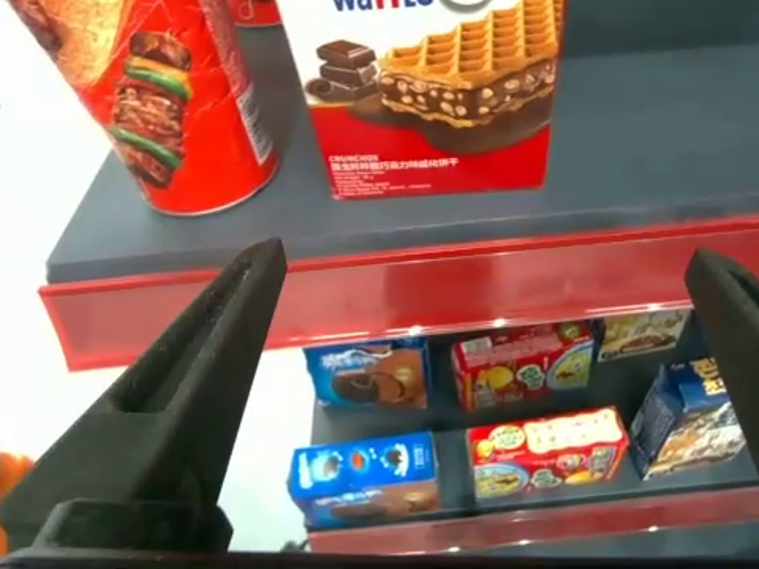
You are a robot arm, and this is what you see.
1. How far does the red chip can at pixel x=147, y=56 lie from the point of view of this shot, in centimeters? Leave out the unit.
18
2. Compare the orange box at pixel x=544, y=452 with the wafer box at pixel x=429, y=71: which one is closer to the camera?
wafer box
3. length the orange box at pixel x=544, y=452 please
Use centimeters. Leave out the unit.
14
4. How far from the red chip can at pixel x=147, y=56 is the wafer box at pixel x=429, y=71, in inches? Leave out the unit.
4
